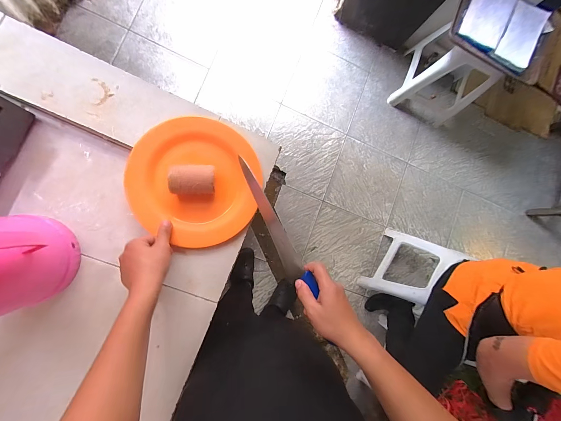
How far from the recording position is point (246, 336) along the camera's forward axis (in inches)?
22.11

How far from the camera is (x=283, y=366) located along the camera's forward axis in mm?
450

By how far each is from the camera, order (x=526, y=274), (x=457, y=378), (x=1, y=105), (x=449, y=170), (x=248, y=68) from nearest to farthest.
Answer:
(x=1, y=105) < (x=526, y=274) < (x=457, y=378) < (x=248, y=68) < (x=449, y=170)

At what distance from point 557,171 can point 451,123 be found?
2.181 ft

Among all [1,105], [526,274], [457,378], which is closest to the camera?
[1,105]

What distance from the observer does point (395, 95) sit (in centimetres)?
135.5

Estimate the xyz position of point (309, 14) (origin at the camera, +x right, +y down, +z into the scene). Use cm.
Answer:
(15.4, -102.8, 135.7)

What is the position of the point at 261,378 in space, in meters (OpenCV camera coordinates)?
(-0.031, 0.269, 0.415)

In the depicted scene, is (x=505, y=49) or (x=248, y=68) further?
(x=248, y=68)

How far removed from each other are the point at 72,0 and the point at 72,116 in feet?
3.71

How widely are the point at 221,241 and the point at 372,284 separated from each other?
99.1 cm

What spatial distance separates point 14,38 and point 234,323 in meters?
0.70

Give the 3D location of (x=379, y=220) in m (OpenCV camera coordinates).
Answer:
(0.526, 0.055, 1.368)

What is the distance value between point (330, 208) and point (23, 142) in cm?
113.8

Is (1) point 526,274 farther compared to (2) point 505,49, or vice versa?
(2) point 505,49

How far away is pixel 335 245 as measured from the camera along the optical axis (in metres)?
1.34

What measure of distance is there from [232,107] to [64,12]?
2.574 feet

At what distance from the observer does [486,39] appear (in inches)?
39.23

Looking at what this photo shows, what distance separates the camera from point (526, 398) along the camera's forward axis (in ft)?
3.29

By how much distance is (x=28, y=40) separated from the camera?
17.96 inches

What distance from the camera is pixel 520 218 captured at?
1458mm

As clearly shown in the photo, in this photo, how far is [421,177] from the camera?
1410 mm

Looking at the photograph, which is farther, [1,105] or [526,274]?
[526,274]
